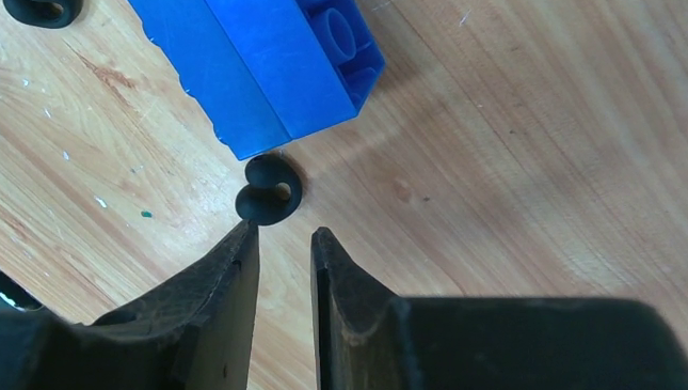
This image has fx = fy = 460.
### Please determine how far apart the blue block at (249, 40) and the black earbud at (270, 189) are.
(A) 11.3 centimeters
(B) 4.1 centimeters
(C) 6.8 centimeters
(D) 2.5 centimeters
(C)

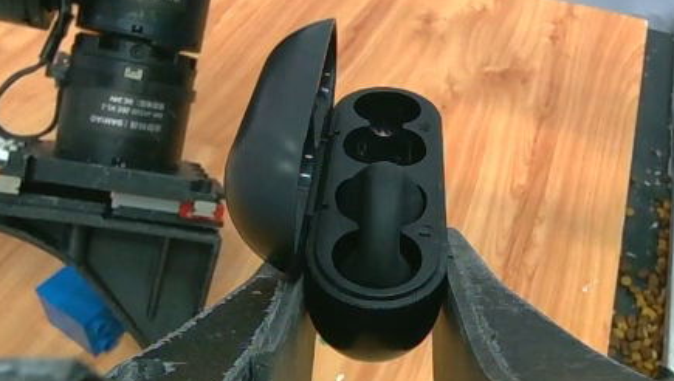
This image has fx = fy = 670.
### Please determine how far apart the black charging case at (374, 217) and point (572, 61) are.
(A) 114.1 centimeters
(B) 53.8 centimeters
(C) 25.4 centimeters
(B)

